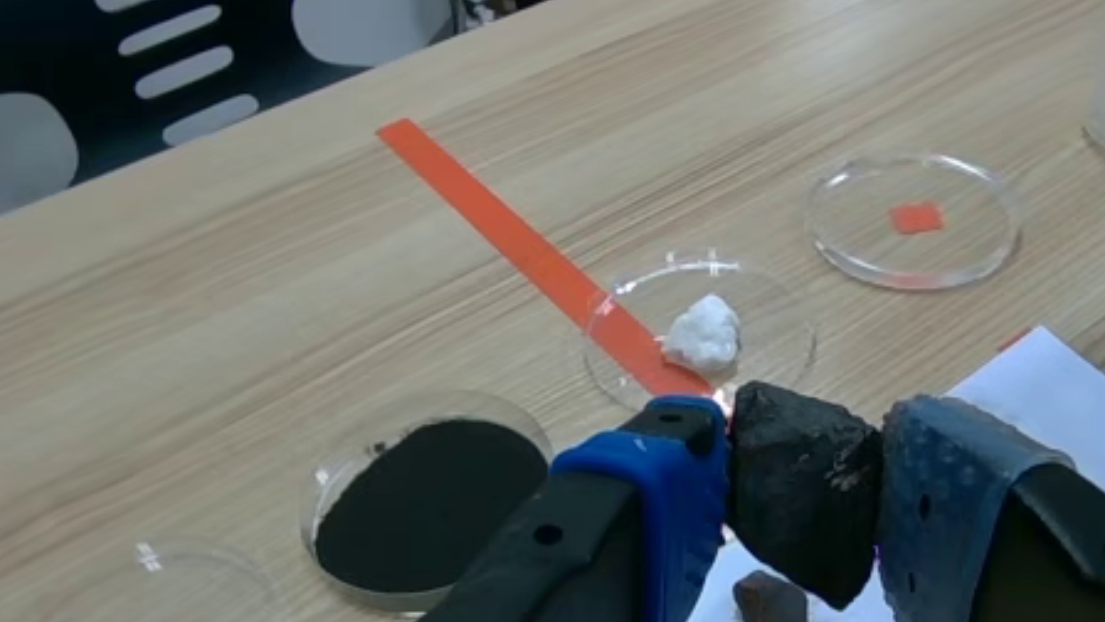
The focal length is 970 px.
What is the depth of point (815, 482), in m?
0.143
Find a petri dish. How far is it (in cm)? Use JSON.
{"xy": [908, 223], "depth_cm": 42.6}
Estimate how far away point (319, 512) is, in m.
0.337
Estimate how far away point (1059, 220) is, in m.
0.424
